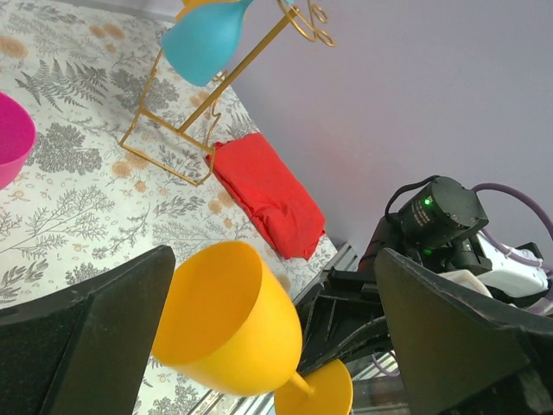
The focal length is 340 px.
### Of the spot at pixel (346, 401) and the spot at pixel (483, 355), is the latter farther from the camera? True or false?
False

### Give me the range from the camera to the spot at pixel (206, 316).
199 millimeters

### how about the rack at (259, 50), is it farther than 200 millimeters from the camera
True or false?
True

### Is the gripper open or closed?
Open

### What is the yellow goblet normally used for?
Drinking beverages

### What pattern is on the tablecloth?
Botanical

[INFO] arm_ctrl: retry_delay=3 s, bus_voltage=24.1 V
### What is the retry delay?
The retry delay is 3 s.

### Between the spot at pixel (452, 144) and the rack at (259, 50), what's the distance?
476 millimeters

